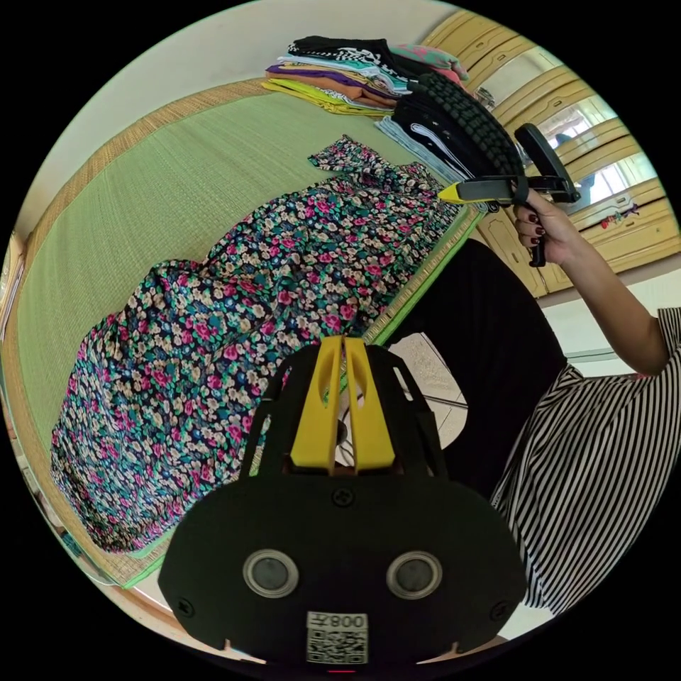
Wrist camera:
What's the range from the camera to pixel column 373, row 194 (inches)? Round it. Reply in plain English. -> From the lens, pixel column 373, row 194 is about 14 inches away.
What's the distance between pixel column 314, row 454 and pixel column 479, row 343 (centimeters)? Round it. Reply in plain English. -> Going straight from pixel column 314, row 454 to pixel column 479, row 343 covers 41 centimeters.
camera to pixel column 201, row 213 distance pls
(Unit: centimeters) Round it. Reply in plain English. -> From the lens, pixel column 201, row 213 is about 24 centimeters away.
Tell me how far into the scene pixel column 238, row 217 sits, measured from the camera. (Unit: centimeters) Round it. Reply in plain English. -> The distance from the camera to pixel column 238, row 217 is 26 centimeters.
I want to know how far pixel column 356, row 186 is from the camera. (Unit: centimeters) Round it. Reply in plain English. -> Pixel column 356, row 186 lies at roughly 34 centimeters from the camera.
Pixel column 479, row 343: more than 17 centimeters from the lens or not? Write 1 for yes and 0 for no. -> 1
